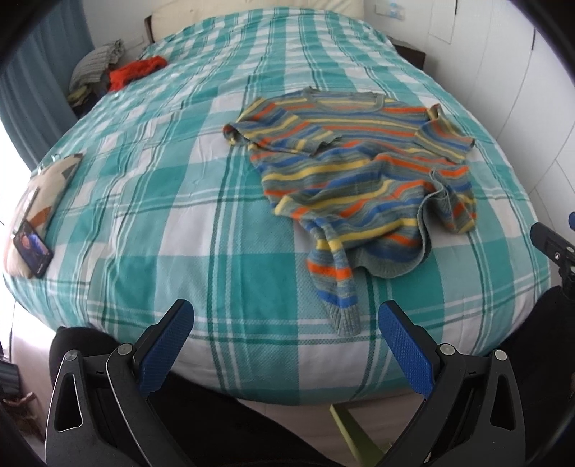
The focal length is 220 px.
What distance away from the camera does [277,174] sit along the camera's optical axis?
0.921 feet

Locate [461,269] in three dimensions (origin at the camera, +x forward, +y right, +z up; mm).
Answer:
(206, 217, -42)

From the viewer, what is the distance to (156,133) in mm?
381

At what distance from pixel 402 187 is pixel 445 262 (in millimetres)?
105

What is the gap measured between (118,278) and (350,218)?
0.298 meters

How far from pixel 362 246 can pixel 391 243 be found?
0.032m

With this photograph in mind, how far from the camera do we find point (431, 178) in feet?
0.707

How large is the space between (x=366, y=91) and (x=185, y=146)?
40.4 cm

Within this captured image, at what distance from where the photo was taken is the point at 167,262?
0.765ft

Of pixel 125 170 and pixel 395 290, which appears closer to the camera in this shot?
pixel 395 290

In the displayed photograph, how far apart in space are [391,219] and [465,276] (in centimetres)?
13.0

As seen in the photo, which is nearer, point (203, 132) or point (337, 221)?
point (337, 221)

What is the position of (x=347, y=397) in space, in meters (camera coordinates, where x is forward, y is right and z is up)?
(0.216, 0.079, -0.205)

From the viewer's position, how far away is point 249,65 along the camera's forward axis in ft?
1.884

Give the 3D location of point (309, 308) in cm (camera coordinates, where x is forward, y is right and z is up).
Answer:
(20.4, 2.4, -6.9)

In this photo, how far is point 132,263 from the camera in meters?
0.234

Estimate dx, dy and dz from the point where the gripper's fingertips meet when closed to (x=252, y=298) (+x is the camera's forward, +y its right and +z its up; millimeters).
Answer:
(81, -32, -27)

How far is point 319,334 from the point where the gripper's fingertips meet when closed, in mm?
93

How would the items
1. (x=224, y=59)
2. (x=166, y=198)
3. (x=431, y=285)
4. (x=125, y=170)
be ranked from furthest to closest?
(x=224, y=59), (x=125, y=170), (x=166, y=198), (x=431, y=285)

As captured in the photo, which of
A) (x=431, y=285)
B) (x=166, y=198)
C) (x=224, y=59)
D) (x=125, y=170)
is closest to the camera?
(x=431, y=285)

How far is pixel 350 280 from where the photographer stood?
19.0 centimetres

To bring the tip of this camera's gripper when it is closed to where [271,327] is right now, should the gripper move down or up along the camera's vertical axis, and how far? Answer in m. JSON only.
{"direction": "down", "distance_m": 0.054}

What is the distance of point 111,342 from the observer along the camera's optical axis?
0.611 feet

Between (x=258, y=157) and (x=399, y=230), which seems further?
(x=258, y=157)

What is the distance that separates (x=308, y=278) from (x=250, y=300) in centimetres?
6.1

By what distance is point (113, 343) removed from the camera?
0.188 metres

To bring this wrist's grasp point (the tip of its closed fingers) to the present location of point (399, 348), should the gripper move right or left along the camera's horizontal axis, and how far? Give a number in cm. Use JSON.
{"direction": "right", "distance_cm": 5.1}
